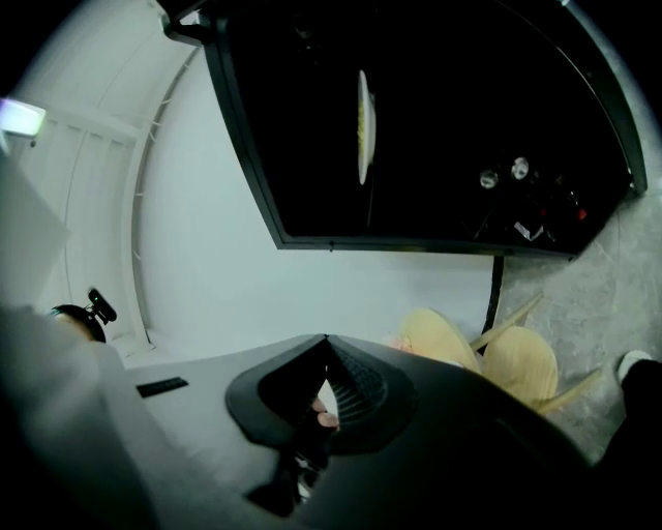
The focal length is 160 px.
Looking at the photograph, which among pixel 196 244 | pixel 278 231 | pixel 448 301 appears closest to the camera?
pixel 278 231

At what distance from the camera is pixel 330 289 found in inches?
28.30

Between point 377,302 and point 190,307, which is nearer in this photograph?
point 377,302

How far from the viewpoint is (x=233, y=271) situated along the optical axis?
77.0 centimetres

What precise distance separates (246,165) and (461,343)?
439 mm

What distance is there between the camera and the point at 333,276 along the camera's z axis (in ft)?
2.34

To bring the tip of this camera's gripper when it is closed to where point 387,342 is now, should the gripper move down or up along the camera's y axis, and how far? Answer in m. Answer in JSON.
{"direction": "down", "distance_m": 0.203}

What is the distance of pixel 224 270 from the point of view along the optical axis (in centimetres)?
77.6

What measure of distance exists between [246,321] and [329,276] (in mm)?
543

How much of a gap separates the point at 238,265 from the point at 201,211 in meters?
0.43

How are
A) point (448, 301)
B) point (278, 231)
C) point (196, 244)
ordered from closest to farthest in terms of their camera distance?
point (278, 231) < point (448, 301) < point (196, 244)

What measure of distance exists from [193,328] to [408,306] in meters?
1.39

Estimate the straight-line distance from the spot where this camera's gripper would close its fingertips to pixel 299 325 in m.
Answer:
0.72

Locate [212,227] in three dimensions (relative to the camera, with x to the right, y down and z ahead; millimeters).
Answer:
(-666, -189, 763)

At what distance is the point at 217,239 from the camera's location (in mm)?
765

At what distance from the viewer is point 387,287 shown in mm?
690

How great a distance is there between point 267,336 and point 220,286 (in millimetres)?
394

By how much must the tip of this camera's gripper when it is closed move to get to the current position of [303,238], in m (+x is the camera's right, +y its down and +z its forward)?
(-0.038, -0.091, 0.164)

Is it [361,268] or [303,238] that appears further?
[361,268]

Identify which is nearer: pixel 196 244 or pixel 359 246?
pixel 359 246

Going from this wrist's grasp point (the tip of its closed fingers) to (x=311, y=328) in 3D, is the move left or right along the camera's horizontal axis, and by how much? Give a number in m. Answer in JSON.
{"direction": "left", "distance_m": 0.080}

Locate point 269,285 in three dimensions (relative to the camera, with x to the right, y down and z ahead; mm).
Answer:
(-299, 125, 751)

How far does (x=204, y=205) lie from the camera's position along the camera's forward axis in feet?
2.49

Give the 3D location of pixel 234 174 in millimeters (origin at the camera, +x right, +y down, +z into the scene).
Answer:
(-523, -474, 722)

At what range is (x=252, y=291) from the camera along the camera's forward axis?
0.77 m

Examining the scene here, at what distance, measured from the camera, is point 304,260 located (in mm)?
719

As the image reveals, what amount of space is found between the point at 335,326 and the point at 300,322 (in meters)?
0.18
